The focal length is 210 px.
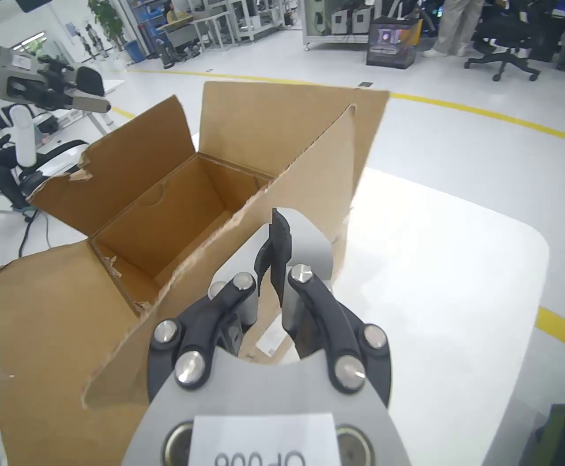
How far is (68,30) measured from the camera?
3931mm

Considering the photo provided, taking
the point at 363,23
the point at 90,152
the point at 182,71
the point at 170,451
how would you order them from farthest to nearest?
the point at 182,71 → the point at 363,23 → the point at 90,152 → the point at 170,451

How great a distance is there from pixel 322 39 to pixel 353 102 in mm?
3695

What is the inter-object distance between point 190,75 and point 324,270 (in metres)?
4.515

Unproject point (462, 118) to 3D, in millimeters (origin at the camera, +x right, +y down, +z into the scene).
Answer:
(1441, -829, 1484)

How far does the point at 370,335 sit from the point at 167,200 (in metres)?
0.392

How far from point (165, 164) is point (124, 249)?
160 millimetres

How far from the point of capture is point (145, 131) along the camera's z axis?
28.8 centimetres

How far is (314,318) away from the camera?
2.94 inches

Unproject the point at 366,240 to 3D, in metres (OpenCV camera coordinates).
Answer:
(0.170, 0.026, 0.390)

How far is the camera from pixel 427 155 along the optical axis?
1.328 m

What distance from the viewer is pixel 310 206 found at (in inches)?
6.71

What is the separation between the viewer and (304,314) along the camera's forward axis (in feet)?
0.270

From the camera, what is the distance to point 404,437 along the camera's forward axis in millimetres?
224

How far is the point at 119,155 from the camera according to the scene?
10.94 inches

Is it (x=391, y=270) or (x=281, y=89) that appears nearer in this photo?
(x=281, y=89)

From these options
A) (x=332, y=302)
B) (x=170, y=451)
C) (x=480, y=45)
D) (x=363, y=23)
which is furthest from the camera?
(x=363, y=23)

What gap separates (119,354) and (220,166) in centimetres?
32.3

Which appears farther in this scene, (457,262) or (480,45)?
(480,45)

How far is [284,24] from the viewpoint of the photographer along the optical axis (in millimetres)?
4051

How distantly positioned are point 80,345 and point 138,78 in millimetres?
5672

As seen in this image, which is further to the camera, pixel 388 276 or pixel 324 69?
pixel 324 69

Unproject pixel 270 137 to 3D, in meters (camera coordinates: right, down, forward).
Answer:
(-0.006, -0.124, 0.294)
